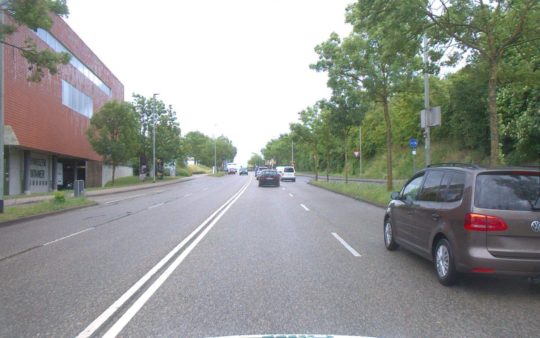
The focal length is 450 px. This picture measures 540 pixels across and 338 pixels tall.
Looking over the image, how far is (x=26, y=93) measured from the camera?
127ft

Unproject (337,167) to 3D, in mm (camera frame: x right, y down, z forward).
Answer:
(10378, 139, 75044)

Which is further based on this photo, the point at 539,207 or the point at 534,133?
the point at 534,133

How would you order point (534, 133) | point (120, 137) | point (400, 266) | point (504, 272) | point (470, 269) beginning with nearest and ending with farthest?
point (504, 272) → point (470, 269) → point (400, 266) → point (534, 133) → point (120, 137)

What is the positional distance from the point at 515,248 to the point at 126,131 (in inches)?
1766

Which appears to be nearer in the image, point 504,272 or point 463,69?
point 504,272

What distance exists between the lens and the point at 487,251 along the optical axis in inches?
204

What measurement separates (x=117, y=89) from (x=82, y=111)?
20.9 metres

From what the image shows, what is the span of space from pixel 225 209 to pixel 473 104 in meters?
22.1

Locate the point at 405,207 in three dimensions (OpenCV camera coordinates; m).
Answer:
(2.30, 0.68, 7.97)

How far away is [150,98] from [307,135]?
22.9 metres

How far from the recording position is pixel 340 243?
941 centimetres

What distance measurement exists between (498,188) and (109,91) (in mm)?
72946

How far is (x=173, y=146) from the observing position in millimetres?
59353

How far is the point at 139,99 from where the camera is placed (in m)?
58.6

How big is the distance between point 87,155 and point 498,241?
58.3m

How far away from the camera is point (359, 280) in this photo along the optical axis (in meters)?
6.30

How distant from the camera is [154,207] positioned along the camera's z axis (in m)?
19.0

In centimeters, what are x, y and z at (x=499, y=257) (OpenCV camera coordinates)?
(248, 96, 501)

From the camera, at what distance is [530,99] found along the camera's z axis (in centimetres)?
2671

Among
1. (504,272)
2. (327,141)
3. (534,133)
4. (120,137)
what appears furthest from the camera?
(120,137)

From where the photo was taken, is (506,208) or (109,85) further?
(109,85)

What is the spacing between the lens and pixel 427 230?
694cm
